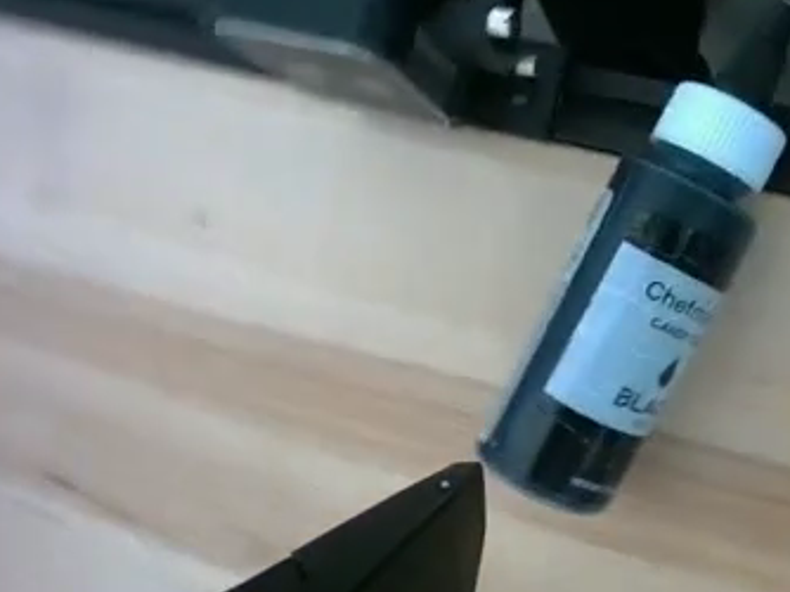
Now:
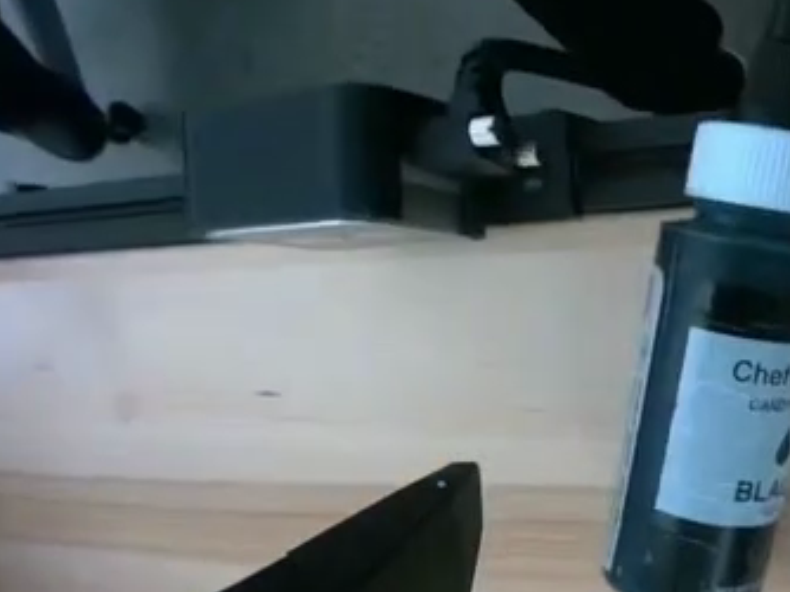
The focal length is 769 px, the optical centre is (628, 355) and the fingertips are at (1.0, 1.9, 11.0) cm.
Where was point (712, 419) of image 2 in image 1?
[617, 324]
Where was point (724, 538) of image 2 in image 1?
[597, 435]
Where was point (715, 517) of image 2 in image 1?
[594, 412]
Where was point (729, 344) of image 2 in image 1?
[651, 264]
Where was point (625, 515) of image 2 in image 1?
[517, 391]
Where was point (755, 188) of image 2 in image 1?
[712, 145]
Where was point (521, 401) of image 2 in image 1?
[434, 290]
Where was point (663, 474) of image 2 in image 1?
[560, 363]
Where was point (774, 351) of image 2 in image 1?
[686, 283]
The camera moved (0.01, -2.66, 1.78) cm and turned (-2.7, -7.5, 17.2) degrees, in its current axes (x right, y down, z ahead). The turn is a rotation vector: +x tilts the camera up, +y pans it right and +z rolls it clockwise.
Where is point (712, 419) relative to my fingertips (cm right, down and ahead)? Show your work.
Match in image 1: (617, 324)
Lens distortion: small
With the camera's turn undone = (617, 324) rotated by (2.7, 7.5, -17.2) degrees = (702, 277)
Shift in y = 277 - 419 = -142 px
Pixels from centre = 277 - 355 = -78 px
Depth = (focal length × move down - pixels from centre × move ahead) / shift = (769 × (-2.66) - (-78) × 1.78) / (-142) = (-2045.54 - (-138.84)) / (-142) = -1906.7 / (-142) = 13.4 cm
Right of the camera = (x - centre x) × depth / focal length = (712 - 628) × 13.4 / 769 = 1.5 cm
Down from the camera = (y - centre y) × depth / focal length = (419 - 355) × 13.4 / 769 = 1.1 cm
From the fingertips = (right, down, depth) - fingertips = (1.5, 1.1, 13.4) - (1.0, 1.9, 11.0) = (0.5, -0.8, 2.4) cm
Between the fingers? no
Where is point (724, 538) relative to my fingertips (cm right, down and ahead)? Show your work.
Match in image 1: (597, 435)
Lens distortion: small
With the camera's turn undone = (597, 435) rotated by (2.7, 7.5, -17.2) degrees = (716, 390)
Shift in y = 390 - 538 = -148 px
Pixels from centre = 390 - 355 = 35 px
Depth = (focal length × move down - pixels from centre × move ahead) / shift = (769 × (-2.66) - 35 × 1.78) / (-148) = (-2045.54 - 62.3) / (-148) = -2107.84 / (-148) = 14.2 cm
Right of the camera = (x - centre x) × depth / focal length = (724 - 628) × 14.2 / 769 = 1.8 cm
Down from the camera = (y - centre y) × depth / focal length = (538 - 355) × 14.2 / 769 = 3.4 cm
From the fingertips = (right, down, depth) - fingertips = (1.8, 3.4, 14.2) - (1.0, 1.9, 11.0) = (0.8, 1.5, 3.2) cm
Between the fingers? no
